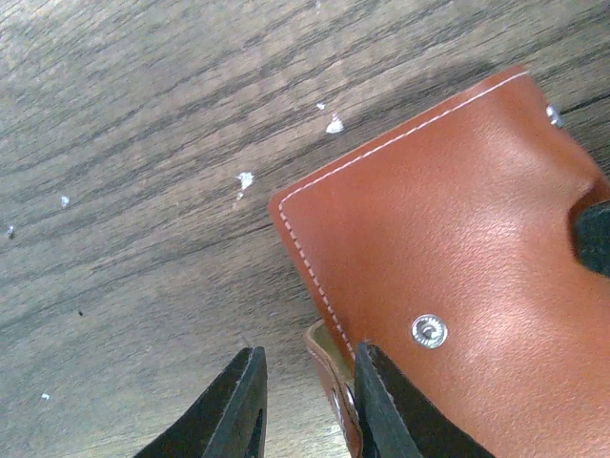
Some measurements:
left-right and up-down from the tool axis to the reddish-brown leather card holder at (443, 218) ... 1.3 inches to the right, 1.3 inches up
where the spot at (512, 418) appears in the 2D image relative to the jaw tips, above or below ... below
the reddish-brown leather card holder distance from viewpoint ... 3.8 inches
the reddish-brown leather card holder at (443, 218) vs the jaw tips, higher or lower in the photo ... higher
